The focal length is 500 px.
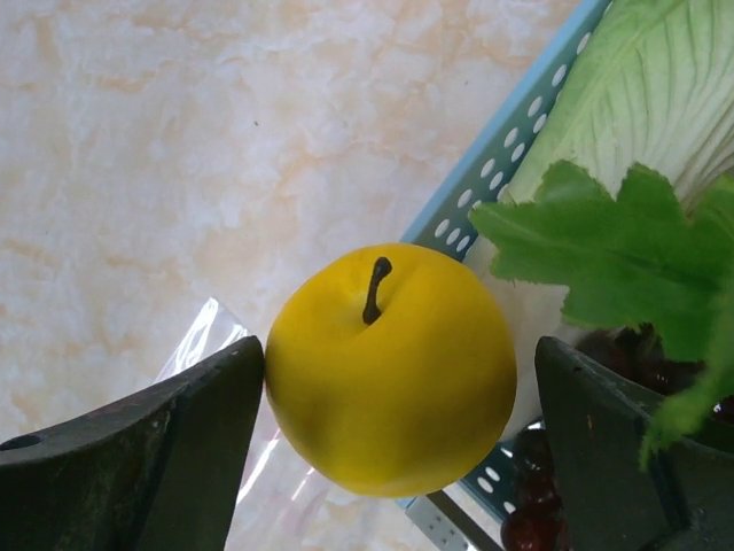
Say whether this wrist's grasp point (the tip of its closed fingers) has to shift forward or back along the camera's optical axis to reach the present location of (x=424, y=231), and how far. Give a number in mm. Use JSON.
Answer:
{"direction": "forward", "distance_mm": 41}

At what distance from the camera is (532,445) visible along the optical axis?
7.39 inches

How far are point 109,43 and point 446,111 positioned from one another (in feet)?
0.922

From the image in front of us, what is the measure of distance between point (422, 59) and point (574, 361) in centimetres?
22.7

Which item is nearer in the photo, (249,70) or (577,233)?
(577,233)

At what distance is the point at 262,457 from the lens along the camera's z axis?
0.994 ft

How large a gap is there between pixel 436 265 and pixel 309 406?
5.3 centimetres

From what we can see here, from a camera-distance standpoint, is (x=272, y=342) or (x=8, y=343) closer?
(x=272, y=342)

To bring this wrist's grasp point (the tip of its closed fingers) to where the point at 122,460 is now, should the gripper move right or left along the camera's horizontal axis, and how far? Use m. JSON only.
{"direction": "left", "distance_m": 0.047}

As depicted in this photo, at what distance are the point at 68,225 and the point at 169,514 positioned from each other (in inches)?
14.27

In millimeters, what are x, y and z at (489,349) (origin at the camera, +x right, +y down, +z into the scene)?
(35, 21, 137)

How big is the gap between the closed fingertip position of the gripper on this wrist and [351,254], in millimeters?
34

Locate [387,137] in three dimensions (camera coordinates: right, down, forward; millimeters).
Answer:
(12, -81, 292)

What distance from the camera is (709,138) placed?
0.438 ft

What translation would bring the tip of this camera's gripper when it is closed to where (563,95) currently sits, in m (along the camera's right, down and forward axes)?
(0.057, -0.083, 0.015)

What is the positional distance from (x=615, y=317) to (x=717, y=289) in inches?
0.65

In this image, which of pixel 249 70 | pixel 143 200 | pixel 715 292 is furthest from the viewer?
pixel 143 200

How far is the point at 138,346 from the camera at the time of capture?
351 mm

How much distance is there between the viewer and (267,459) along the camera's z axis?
301mm

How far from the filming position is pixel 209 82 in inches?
13.84

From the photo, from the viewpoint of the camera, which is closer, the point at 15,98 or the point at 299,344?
the point at 299,344

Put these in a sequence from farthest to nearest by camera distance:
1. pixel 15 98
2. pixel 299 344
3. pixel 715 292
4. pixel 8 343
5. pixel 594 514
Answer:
pixel 15 98
pixel 8 343
pixel 299 344
pixel 594 514
pixel 715 292

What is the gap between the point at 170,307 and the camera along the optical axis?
1.126ft

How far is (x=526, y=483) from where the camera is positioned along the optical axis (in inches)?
7.42

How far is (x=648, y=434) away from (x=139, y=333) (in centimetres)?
34.0

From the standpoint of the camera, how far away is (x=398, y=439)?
0.129 m

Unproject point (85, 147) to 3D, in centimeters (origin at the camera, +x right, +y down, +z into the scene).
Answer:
(-21.1, -9.7, 39.4)
